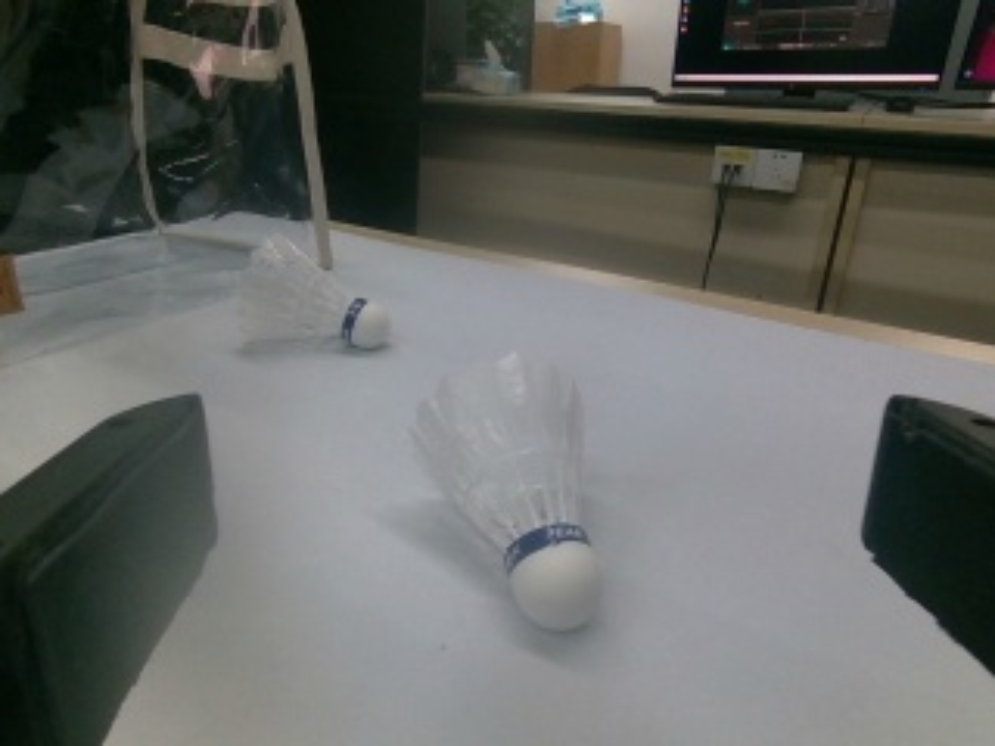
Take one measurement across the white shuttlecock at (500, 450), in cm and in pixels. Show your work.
Physical span ≈ 8.2 cm
Edges: (491, 364), (518, 605)
Span in the image = sqrt((518 - 491)^2 + (605 - 364)^2) = 243 px
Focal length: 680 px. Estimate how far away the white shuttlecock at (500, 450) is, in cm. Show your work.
Distance from the camera = focal length * physical span / span in the image = 680 * 8.2 / 243 = 22.9 cm
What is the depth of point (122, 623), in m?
0.063
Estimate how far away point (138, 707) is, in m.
0.172
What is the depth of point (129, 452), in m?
0.068
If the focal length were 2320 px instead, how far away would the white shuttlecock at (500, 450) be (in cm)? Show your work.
Distance from the camera = focal length * physical span / span in the image = 2320 * 8.2 / 243 = 78.3 cm
